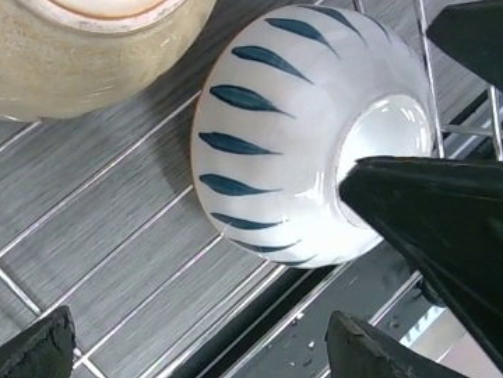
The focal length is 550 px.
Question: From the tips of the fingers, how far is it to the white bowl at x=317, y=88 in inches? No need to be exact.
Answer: 4

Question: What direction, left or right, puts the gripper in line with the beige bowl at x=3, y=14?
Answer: left

